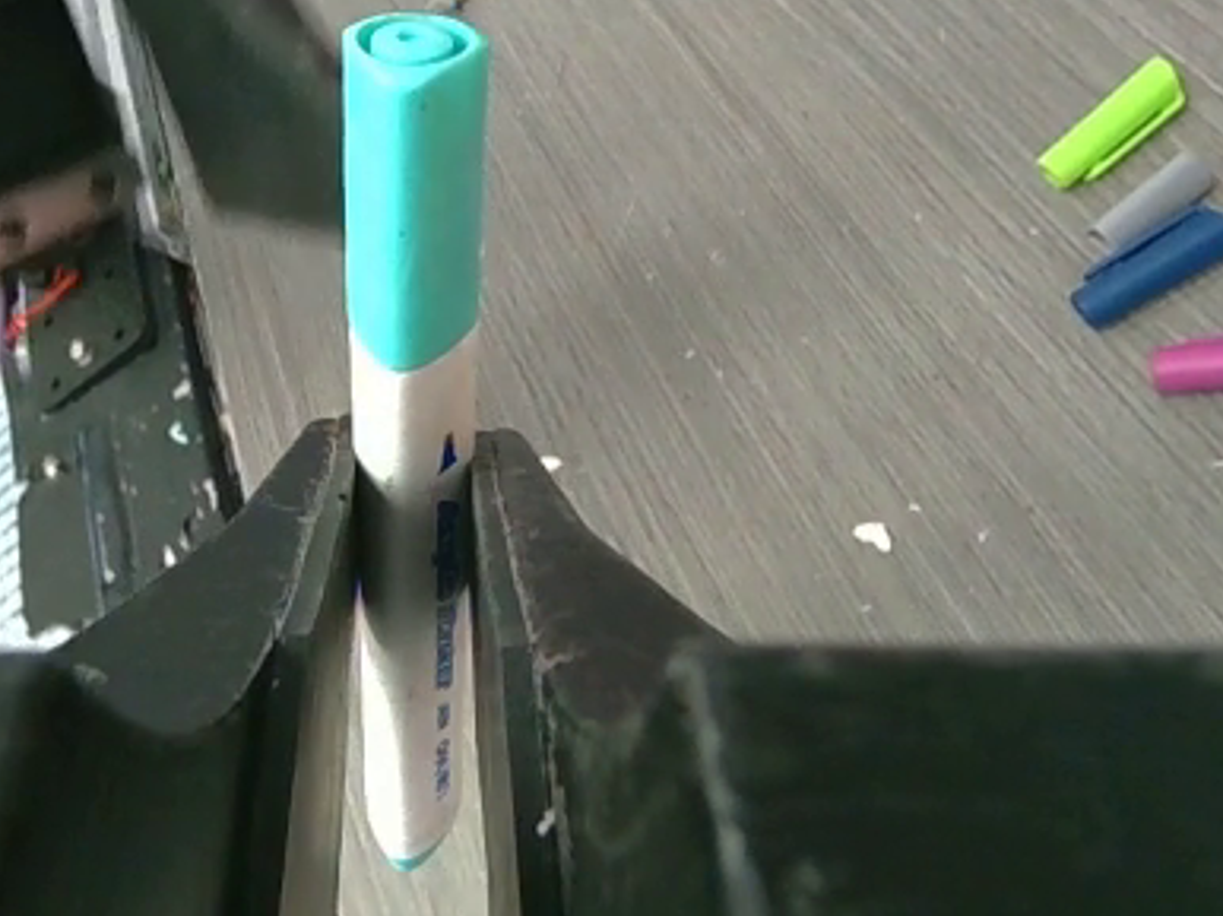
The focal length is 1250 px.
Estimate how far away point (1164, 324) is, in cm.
31.1
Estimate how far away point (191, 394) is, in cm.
51.4
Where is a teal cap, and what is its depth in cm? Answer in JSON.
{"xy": [419, 68], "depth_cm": 9.9}
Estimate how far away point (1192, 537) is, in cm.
28.6
